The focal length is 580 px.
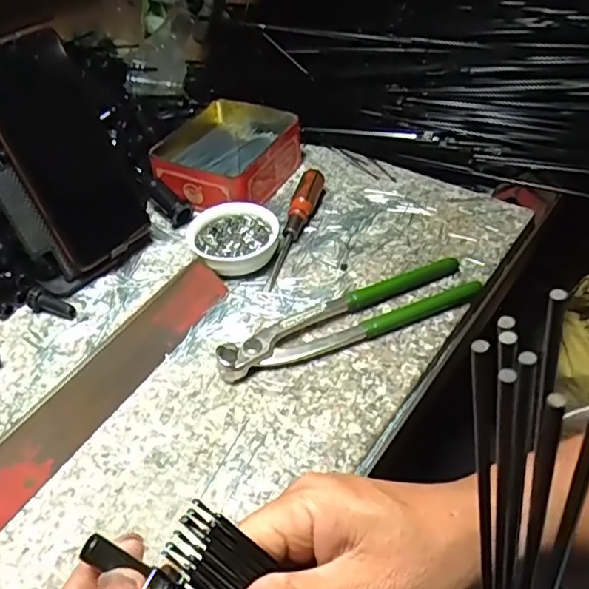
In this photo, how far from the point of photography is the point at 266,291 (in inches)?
17.66

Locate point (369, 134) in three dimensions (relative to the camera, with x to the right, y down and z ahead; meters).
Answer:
(0.077, -0.165, 0.597)

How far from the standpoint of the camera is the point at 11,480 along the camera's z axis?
332 millimetres

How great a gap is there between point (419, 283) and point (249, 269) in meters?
0.133

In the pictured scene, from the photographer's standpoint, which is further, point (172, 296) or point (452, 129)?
point (452, 129)

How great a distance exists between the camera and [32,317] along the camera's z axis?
0.445 meters

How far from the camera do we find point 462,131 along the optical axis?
0.570m

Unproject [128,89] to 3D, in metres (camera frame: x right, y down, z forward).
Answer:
(-0.195, -0.241, 0.682)

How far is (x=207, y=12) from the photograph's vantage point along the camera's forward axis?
0.695 metres

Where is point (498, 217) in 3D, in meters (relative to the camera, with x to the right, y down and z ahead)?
(0.178, -0.067, 0.506)

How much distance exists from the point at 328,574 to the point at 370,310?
232mm

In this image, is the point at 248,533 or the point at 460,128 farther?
the point at 460,128

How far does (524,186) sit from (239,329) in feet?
0.991

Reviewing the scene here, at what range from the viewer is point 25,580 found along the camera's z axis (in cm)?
30.4

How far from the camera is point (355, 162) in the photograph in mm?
583

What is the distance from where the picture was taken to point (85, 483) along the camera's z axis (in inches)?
13.49

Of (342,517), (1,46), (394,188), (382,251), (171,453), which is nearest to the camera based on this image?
(342,517)

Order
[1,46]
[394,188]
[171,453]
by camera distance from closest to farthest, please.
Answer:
1. [171,453]
2. [1,46]
3. [394,188]

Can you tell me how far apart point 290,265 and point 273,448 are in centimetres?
17.0

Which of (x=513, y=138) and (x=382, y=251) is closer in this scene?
(x=382, y=251)

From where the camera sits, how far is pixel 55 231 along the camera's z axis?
17.26 inches

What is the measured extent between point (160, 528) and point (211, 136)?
389 mm

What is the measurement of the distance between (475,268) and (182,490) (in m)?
0.278
